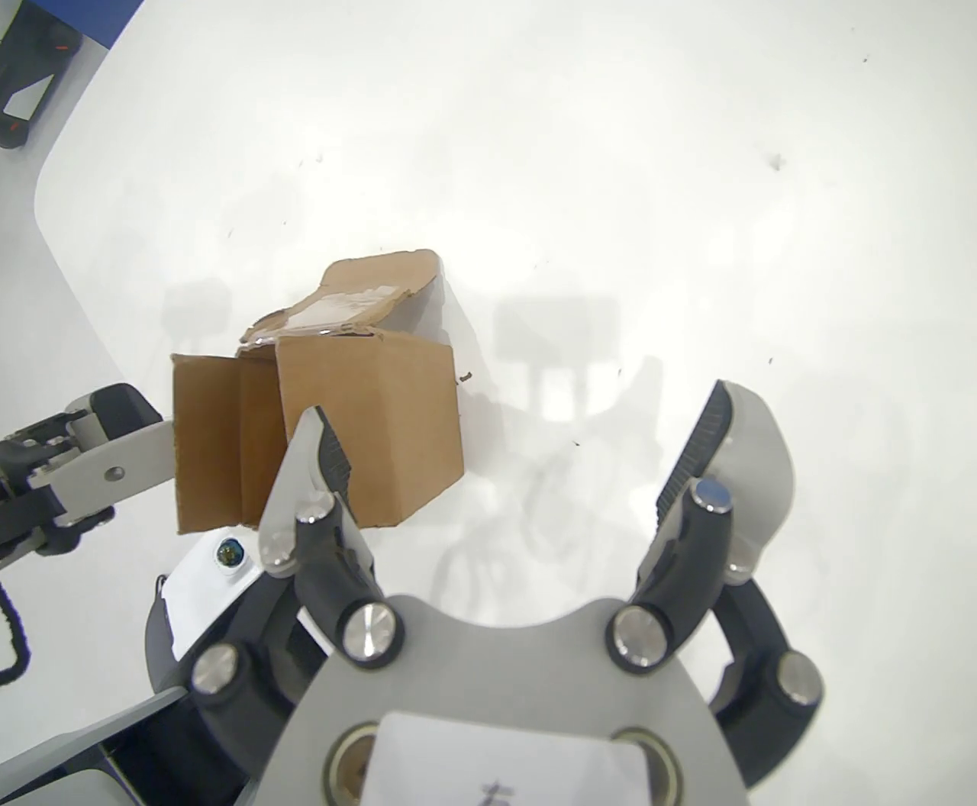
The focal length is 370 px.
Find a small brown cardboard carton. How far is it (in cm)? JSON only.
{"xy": [357, 385], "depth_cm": 14.5}
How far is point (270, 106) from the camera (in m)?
0.254
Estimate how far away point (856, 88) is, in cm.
18.3
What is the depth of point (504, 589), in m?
0.219
